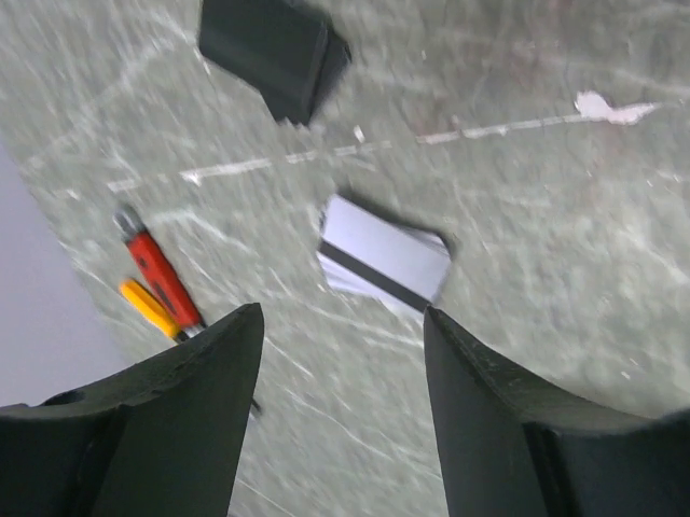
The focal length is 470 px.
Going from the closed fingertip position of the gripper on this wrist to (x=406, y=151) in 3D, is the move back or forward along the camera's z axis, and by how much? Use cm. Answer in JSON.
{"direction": "forward", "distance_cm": 11.9}

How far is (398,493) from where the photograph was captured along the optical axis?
0.44 meters

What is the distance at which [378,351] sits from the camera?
0.36 metres

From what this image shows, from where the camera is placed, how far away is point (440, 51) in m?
0.23

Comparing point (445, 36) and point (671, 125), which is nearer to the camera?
point (671, 125)

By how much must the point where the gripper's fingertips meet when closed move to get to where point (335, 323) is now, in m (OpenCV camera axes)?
(-0.006, 0.033, 0.221)

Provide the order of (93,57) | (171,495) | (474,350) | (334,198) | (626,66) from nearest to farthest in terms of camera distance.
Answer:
(171,495) → (474,350) → (626,66) → (334,198) → (93,57)

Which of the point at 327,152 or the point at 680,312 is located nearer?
the point at 680,312

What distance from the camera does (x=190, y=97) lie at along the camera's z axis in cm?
33.9

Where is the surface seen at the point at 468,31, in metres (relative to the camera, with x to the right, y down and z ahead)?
(0.060, -0.109, 0.222)

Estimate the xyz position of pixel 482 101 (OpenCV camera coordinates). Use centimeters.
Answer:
(7.0, -7.9, 23.4)

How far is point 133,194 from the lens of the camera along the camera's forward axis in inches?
17.08

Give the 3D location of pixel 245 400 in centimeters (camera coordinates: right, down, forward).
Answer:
(-2.7, 3.9, 12.9)

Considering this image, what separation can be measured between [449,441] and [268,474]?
51.4cm

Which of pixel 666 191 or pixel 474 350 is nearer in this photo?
pixel 474 350

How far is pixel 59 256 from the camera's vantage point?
568mm

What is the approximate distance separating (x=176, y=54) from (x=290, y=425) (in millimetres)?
355

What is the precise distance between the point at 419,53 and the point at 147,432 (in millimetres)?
224

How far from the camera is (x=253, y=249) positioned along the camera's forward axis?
0.38 meters

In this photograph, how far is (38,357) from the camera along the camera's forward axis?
0.55 m

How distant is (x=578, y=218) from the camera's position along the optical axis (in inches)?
9.22

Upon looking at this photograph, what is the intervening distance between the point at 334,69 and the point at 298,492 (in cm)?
47.5

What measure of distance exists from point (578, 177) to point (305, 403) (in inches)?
12.71

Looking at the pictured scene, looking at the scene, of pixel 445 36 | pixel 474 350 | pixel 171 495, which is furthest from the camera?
pixel 445 36

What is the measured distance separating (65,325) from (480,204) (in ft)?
1.75

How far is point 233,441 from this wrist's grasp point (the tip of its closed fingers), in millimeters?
50

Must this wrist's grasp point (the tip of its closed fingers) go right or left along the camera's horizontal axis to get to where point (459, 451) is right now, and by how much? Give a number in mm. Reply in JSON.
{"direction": "right", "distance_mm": 25}
